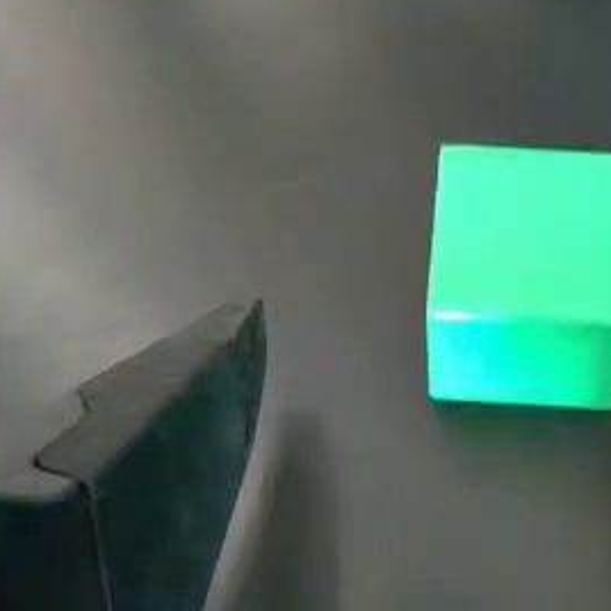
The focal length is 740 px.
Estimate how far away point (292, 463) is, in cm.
11.5
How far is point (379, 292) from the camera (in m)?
0.133
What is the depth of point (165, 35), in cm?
17.7
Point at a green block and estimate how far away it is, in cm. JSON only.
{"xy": [536, 274], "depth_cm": 9.8}
